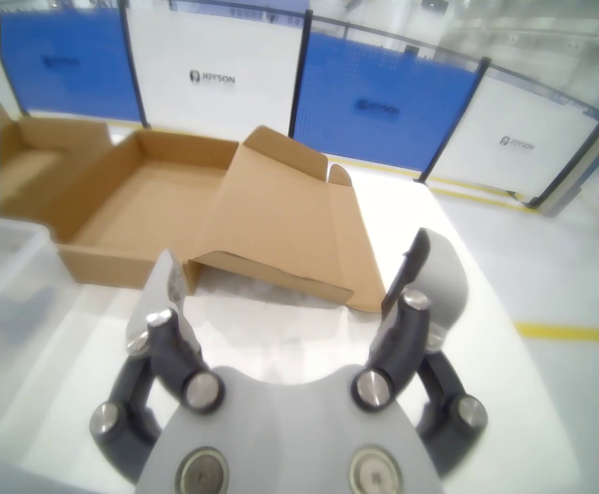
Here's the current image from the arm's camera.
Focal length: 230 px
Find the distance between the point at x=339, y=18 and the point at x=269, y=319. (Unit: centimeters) 228.9 cm.
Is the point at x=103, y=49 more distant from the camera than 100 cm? Yes.
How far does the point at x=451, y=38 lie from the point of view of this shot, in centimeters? 163.2 cm.
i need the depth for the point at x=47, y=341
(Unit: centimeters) 22.5 cm.
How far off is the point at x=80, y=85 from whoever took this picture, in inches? 79.4 in.
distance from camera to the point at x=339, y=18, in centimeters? 162.2 cm.
